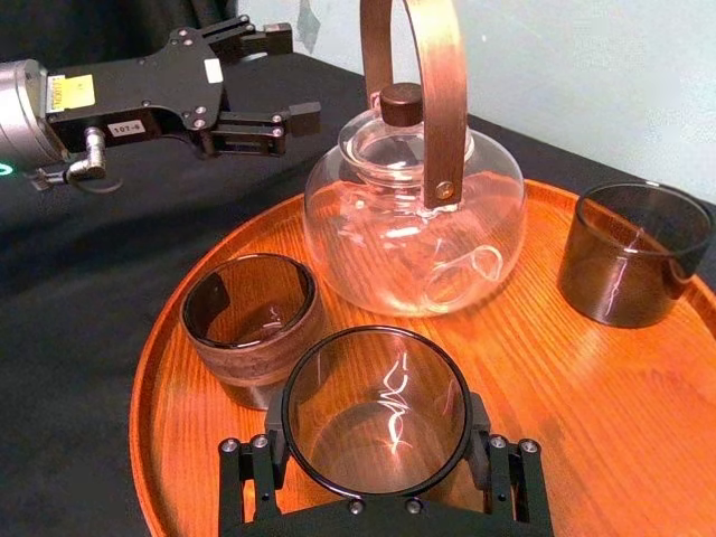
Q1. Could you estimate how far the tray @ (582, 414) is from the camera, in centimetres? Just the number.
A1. 21.8

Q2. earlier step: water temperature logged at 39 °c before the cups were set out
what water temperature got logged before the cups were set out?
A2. 39 °c

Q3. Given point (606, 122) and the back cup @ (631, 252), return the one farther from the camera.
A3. point (606, 122)

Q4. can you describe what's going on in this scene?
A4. a clear teapot with an arched handle sits on a round orange-brown tray along with some dark tinted cups. a gripper at the bottom of the view is holding one of the cups, and another robot arm with an open gripper reaches in from the left. the tray rests on black cloth next to a pale wall.

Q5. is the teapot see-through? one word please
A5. yes

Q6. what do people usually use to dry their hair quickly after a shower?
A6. a hair dryer

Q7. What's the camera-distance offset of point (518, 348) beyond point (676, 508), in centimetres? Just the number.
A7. 6.8

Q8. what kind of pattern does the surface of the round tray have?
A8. wood grain

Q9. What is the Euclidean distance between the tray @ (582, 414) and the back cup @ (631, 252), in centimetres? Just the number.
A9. 8.4

